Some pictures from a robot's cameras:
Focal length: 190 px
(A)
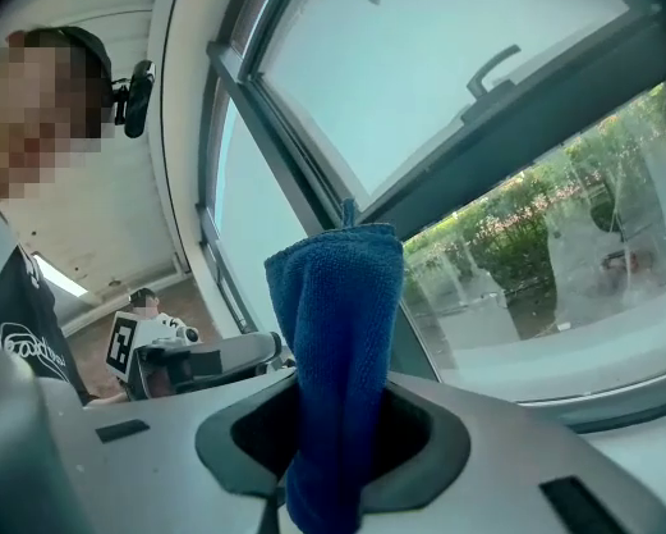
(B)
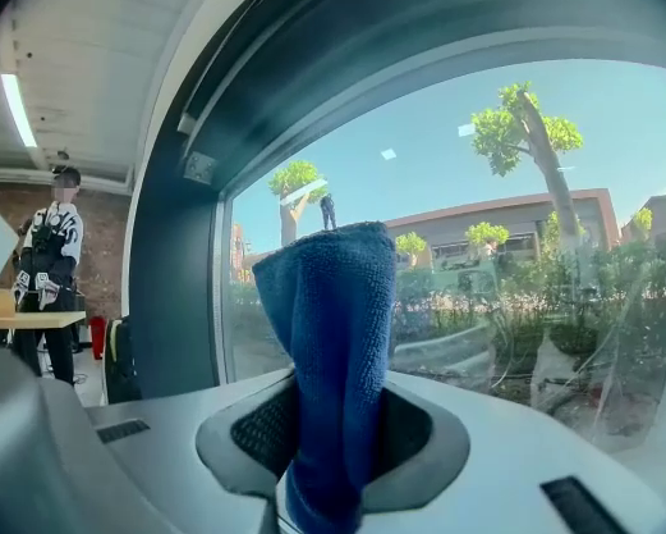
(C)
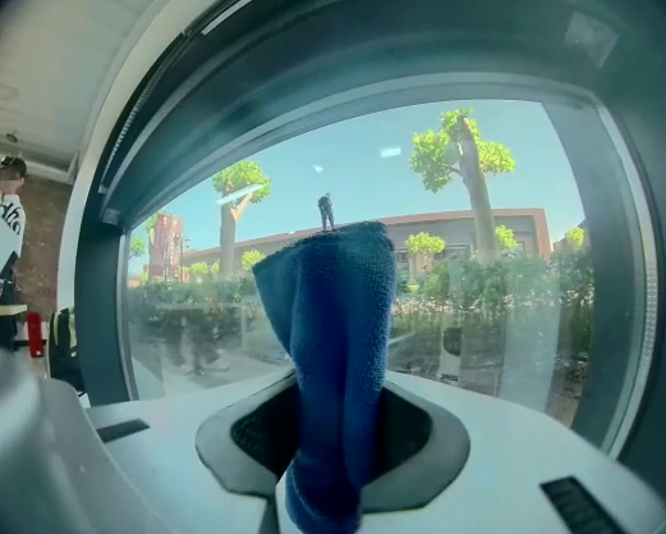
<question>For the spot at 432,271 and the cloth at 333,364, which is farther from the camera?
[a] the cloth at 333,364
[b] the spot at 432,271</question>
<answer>[b]</answer>
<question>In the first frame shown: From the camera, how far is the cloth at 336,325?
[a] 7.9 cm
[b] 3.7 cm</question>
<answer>[a]</answer>
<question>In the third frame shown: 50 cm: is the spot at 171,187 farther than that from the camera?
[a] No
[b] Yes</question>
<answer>[a]</answer>
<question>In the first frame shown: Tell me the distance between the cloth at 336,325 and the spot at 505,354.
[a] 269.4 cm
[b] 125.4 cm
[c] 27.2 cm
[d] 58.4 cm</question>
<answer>[d]</answer>
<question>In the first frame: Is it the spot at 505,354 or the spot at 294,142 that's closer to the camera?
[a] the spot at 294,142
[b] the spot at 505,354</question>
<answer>[b]</answer>
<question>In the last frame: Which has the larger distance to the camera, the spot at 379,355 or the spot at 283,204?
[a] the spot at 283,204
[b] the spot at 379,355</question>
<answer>[a]</answer>
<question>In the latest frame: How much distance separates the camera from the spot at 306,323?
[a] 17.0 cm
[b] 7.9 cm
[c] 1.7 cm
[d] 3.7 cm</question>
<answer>[b]</answer>
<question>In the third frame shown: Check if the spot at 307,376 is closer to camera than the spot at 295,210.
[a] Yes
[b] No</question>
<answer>[a]</answer>
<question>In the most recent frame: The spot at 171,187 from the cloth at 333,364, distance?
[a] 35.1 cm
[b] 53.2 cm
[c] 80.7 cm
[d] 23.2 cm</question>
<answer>[a]</answer>
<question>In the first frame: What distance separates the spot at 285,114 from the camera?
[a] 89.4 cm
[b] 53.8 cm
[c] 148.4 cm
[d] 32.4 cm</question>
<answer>[b]</answer>
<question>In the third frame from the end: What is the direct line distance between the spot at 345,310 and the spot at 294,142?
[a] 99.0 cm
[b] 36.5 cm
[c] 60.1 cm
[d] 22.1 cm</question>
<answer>[c]</answer>
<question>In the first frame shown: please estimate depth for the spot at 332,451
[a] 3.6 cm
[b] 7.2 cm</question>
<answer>[b]</answer>
